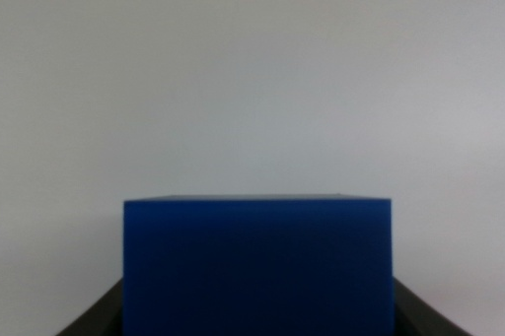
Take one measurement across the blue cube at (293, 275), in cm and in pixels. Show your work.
Actual size ≈ 5.2 cm
Edge pixels: (123, 275), (392, 275)
Size in the image = 392 - 123 = 269 px
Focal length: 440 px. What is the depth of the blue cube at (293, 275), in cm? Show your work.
Depth = focal length * actual size / size in the image = 440 * 5.2 / 269 = 8.5 cm
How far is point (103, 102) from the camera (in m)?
0.18
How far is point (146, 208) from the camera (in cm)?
8.7
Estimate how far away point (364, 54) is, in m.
0.18
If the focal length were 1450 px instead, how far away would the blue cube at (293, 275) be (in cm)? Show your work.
Depth = focal length * actual size / size in the image = 1450 * 5.2 / 269 = 28.0 cm
